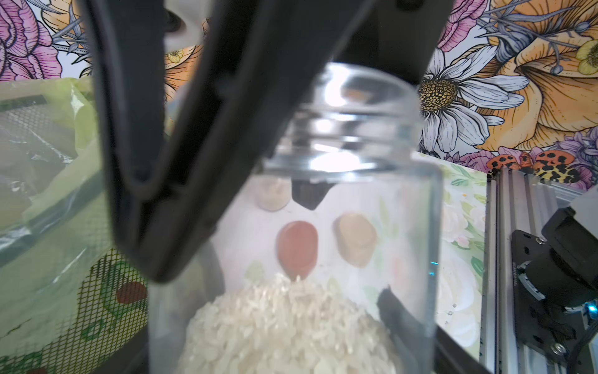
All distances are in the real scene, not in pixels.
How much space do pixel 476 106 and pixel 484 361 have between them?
0.492 m

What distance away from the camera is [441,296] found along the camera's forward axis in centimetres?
32.3

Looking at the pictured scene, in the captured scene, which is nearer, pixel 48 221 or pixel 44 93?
pixel 48 221

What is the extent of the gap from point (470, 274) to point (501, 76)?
40.5cm

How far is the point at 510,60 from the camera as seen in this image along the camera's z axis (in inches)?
17.14

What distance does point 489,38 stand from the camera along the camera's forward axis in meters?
0.438

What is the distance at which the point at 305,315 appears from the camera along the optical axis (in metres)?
0.060

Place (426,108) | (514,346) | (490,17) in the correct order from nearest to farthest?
1. (514,346)
2. (490,17)
3. (426,108)

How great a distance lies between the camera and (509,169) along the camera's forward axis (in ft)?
1.724

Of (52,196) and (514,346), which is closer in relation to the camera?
(52,196)

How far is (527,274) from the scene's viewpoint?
0.323 metres

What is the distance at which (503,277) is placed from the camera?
34.1 cm

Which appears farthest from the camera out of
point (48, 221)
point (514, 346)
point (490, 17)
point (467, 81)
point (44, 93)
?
point (467, 81)

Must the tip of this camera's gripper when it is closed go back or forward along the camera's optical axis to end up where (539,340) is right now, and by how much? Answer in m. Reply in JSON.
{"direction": "forward", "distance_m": 0.181}

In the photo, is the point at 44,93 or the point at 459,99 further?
the point at 459,99

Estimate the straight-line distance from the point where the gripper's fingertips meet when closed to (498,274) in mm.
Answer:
433

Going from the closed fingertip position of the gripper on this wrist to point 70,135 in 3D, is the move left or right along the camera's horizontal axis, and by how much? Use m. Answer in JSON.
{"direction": "left", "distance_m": 0.237}

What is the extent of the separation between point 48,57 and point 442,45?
778mm

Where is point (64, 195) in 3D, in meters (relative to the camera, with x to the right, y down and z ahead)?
(-0.109, 0.007, 0.101)

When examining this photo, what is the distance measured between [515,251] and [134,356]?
0.535 m

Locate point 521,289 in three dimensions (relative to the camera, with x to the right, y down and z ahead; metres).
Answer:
(0.348, 0.154, 0.318)

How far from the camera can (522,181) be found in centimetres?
49.3

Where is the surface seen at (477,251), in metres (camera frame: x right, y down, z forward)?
(0.333, 0.119, 0.376)

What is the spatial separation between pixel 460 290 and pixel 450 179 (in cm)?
26.9

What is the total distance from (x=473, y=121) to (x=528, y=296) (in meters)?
0.381

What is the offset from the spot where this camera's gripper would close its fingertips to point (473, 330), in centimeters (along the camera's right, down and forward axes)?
(25.2, 14.4, 19.6)

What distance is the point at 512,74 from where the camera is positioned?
443 mm
